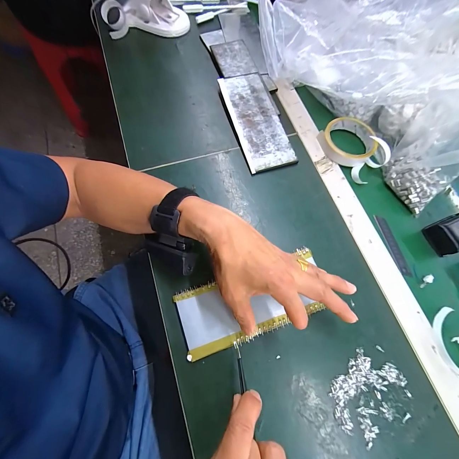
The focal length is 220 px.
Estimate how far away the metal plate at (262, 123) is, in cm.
39.7
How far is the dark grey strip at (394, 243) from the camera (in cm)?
34.6
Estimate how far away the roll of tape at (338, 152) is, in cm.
38.9
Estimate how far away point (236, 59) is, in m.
0.441
